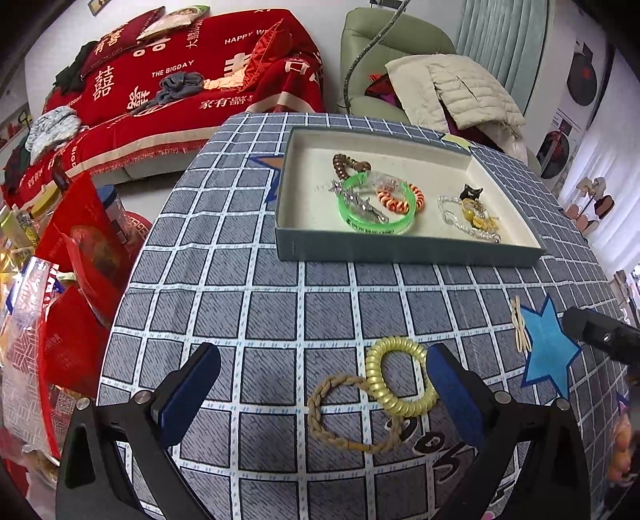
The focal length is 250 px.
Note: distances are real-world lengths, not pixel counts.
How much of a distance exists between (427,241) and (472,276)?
0.07 m

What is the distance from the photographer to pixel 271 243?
0.20 meters

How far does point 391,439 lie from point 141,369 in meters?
0.17

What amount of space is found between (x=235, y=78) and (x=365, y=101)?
0.80m

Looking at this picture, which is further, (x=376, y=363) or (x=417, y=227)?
(x=417, y=227)

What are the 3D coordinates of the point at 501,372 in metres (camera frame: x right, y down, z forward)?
(0.142, 0.078, 0.147)

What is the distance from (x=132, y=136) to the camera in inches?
29.89

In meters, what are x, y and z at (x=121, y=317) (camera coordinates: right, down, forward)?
(-0.162, 0.035, 0.148)

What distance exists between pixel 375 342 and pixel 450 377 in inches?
3.09

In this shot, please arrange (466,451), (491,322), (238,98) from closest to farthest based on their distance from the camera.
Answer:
(466,451) → (491,322) → (238,98)

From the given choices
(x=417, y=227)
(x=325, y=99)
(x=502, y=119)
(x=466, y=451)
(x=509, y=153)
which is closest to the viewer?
(x=466, y=451)

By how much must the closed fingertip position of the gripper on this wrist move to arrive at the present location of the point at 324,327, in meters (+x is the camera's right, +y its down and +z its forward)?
(0.001, 0.002, 0.033)

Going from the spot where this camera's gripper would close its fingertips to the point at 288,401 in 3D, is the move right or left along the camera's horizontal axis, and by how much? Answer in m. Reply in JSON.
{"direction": "left", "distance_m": 0.020}

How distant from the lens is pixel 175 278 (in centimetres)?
17.4

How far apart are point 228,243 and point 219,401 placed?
12.9 centimetres

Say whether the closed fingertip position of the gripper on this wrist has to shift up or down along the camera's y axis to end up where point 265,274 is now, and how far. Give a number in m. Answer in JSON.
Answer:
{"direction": "up", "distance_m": 0.035}

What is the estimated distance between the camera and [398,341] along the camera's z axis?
15.7cm

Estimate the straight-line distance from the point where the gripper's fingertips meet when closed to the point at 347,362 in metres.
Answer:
0.03

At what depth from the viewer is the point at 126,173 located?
917 mm

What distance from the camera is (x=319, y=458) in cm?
11.3

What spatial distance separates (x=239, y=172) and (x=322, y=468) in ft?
0.98

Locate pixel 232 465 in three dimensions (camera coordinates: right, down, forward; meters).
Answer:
(-0.052, 0.111, 0.104)

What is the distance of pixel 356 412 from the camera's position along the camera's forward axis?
5.15 inches

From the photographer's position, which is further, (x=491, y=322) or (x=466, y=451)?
(x=491, y=322)

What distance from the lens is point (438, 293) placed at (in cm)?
18.7

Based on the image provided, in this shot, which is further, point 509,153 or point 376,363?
point 509,153

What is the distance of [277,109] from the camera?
74.8 cm
